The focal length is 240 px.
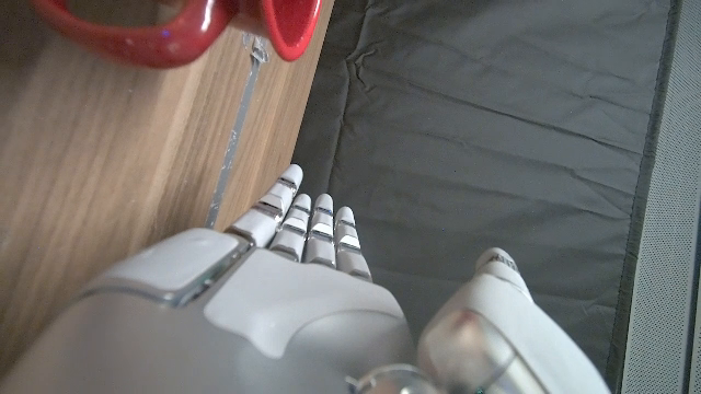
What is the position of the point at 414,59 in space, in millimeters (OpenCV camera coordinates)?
(136, -307, 553)

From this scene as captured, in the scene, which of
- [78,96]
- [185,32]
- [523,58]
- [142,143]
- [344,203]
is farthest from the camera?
[523,58]

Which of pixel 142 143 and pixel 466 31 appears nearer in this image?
pixel 142 143

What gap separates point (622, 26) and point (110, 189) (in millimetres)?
1036

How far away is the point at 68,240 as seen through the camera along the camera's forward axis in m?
0.108

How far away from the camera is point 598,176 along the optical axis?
1.980 ft

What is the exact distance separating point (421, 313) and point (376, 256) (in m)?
0.155

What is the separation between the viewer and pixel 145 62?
2.59 inches

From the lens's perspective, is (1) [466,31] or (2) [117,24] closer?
(2) [117,24]

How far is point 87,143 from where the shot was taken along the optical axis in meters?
0.105

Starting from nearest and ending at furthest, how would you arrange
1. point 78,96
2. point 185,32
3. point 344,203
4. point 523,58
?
point 185,32 → point 78,96 → point 344,203 → point 523,58

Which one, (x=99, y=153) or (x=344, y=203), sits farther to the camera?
(x=344, y=203)

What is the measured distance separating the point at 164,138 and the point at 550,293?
30.01 inches

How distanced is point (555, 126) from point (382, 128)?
0.432m

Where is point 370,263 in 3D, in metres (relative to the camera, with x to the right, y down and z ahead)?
(0.034, 0.116, 0.528)

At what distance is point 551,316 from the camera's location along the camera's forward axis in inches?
22.87

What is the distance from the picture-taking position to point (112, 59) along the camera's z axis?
6.6 centimetres

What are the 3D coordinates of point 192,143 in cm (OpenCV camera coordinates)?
(-11.7, -4.1, 17.5)

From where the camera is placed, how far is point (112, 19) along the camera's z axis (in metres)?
0.103

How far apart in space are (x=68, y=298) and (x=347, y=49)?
564 mm

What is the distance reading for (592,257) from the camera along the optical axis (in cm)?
59.7

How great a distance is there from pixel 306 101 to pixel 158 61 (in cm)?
46.7

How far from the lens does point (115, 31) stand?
2.40 inches
